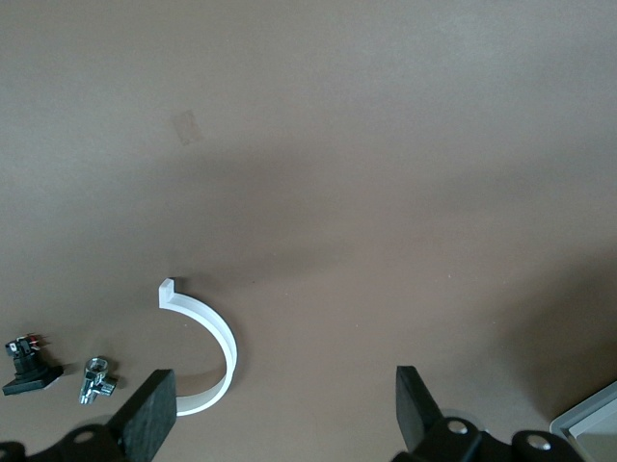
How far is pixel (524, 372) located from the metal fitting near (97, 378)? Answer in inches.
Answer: About 20.3 in
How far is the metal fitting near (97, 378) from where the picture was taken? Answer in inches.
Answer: About 17.5 in
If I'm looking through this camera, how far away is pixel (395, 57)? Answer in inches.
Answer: About 13.2 in
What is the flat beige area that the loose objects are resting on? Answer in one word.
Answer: Surface
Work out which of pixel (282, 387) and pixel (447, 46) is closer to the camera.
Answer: Pixel (447, 46)
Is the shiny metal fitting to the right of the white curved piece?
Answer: No, it's to the left.
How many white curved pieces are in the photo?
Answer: There is one white curved piece.
